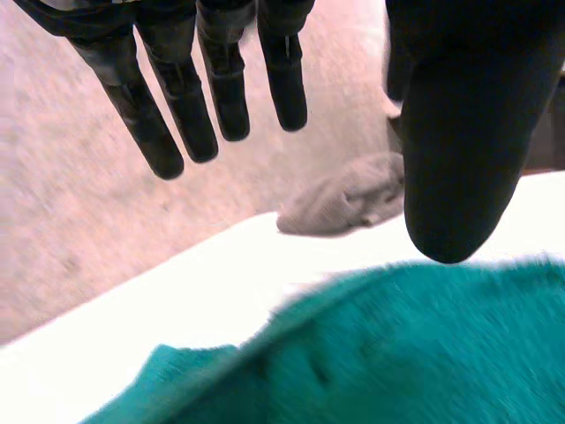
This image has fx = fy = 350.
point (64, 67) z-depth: 58.7 centimeters
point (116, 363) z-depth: 33.3 centimeters
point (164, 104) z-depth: 72.6 centimeters
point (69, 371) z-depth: 34.9 centimeters
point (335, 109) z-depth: 125.5 centimeters
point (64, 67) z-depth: 58.6 centimeters
